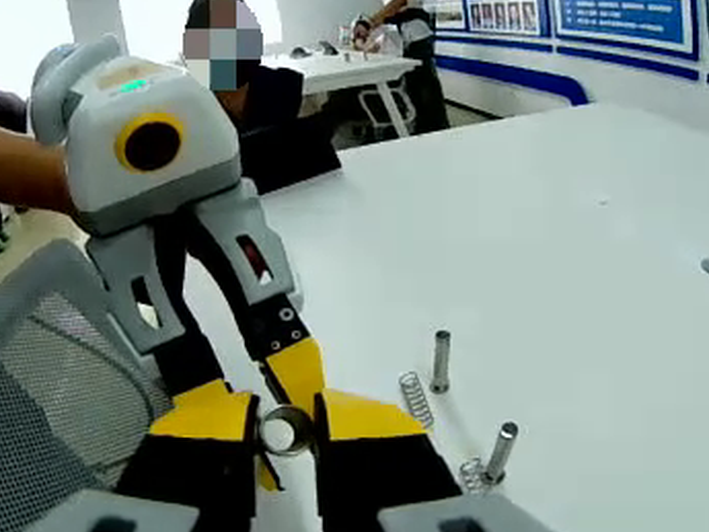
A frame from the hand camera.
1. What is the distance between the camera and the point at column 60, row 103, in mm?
139 millimetres
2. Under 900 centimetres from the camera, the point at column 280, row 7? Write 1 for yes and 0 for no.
1
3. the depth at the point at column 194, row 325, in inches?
6.8 inches
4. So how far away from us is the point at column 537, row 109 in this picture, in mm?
3024 millimetres
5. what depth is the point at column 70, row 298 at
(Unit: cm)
32.1 centimetres
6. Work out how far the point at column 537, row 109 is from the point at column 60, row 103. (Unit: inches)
136.5 inches
